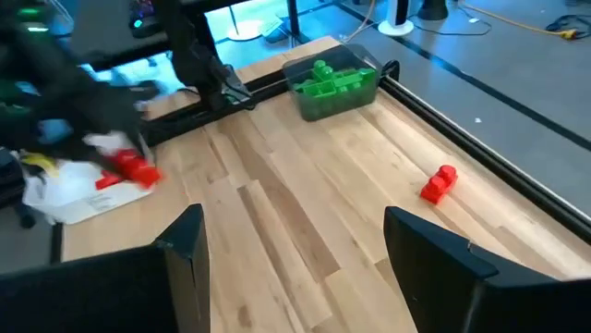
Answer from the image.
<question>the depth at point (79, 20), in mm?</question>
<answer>It's about 1060 millimeters away.</answer>
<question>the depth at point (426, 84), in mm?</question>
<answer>It's about 2064 millimeters away.</answer>
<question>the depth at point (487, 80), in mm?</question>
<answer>It's about 2019 millimeters away.</answer>
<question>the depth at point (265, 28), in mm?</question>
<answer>It's about 2833 millimeters away.</answer>
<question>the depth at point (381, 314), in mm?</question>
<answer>It's about 398 millimeters away.</answer>
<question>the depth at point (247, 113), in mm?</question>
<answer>It's about 717 millimeters away.</answer>
